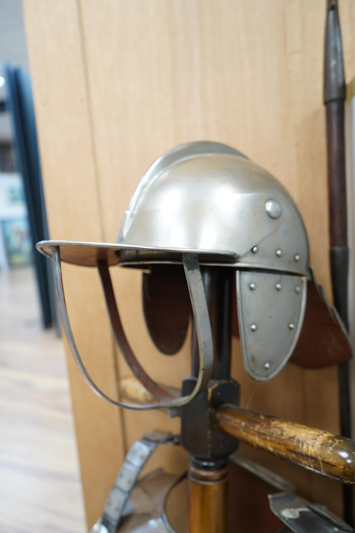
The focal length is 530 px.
Prompt: From the camera's point of view, is the helmet brim or the lobster pot helmet farther away?
Response: the helmet brim

Prompt: Can you measure the spot at pixel (296, 391) to the helmet brim at pixel (117, 251)?
Response: 0.365 m

Prompt: Find the depth of the spot at pixel (296, 391).
Response: 0.794 m

Prompt: How far back from the lens is the spot at pixel (172, 339)?
Response: 0.736 m

Prompt: Which is nearest the camera out of the spot at pixel (251, 242) and the spot at pixel (116, 195)?
Response: the spot at pixel (251, 242)

Prompt: How long would a straight line from the spot at pixel (172, 339) to the lobster pot helmet at pixel (219, 235) be?
Response: 0.241 m

